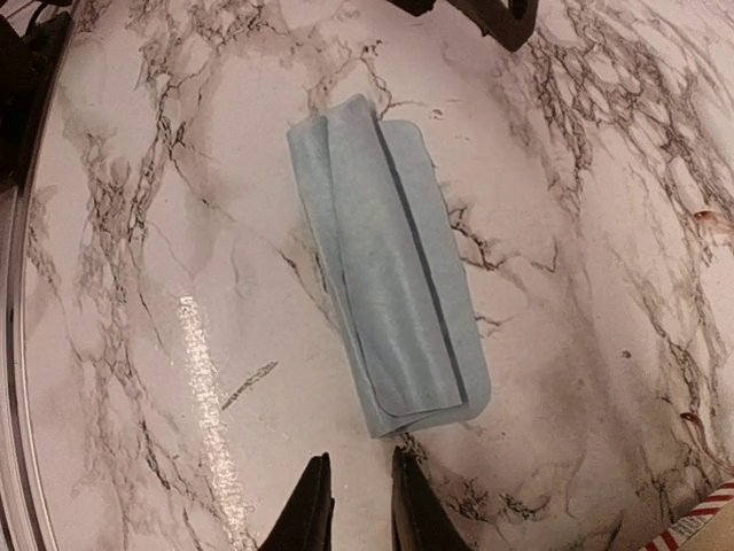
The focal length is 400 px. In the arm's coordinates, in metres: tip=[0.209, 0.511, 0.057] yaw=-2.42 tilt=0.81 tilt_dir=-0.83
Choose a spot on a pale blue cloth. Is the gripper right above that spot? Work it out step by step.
Pale blue cloth: at (368, 188)
Where the gripper would land: (364, 456)
Error right in the picture ≈ 0.003 m
Error up in the picture ≈ 0.108 m
Picture right, in the arm's axes = (cos(yaw), sin(yaw)) = (cos(-2.42), sin(-2.42)) = (-0.751, -0.661)
Picture up, in the arm's axes = (-sin(yaw), cos(yaw)) = (0.661, -0.751)
Move = error right × picture right + error up × picture up = 0.003 × (-0.751, -0.661) + 0.108 × (0.661, -0.751) = (0.069, -0.083) m
Target = tip + move = (0.209, 0.511) + (0.069, -0.083) = (0.278, 0.428) m
Length of the move = √(0.069² + (-0.083)²) = 0.108 m
Lined up (within 0.02 m)? 0.108 ≥ 0.02, so no
